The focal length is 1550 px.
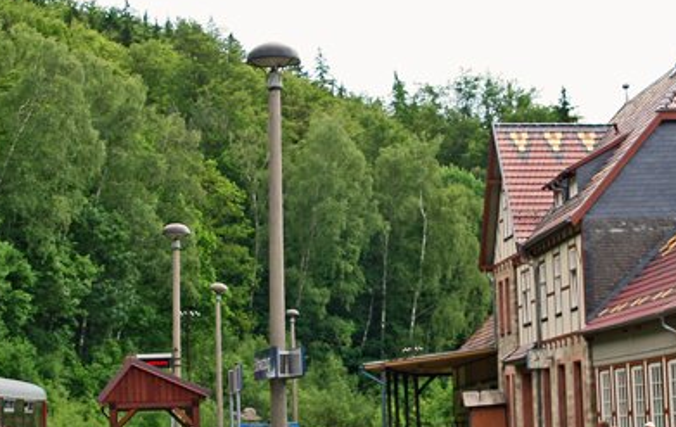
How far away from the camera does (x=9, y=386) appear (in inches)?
1257

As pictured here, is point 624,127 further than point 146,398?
Yes

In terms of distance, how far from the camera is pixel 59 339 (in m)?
67.1

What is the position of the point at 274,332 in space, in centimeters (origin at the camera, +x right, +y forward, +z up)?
(-74, 1778, -138)

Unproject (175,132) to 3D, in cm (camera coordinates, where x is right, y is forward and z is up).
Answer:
(-828, 7875, 413)

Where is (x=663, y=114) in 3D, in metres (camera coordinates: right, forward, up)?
(8.50, 41.09, 2.56)

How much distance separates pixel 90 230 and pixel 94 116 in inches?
219

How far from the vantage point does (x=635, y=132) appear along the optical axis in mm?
41985

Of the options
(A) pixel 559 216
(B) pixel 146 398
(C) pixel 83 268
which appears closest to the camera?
(B) pixel 146 398

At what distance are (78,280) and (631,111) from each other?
2920 centimetres

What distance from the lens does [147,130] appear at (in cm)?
7745

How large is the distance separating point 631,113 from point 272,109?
30874mm

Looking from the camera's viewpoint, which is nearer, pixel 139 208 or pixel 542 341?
pixel 542 341

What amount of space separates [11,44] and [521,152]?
24860 millimetres

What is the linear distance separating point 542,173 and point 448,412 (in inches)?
875

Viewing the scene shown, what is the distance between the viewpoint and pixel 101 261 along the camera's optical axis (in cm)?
7095

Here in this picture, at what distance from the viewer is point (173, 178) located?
77.2 metres

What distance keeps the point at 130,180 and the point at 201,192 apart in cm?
713

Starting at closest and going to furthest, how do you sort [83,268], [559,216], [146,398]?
[146,398]
[559,216]
[83,268]

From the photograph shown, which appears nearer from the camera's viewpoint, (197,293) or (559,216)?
(559,216)

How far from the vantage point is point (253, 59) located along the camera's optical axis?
56.1ft

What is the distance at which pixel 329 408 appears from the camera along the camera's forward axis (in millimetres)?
69728

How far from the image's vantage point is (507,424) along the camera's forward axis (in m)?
50.0
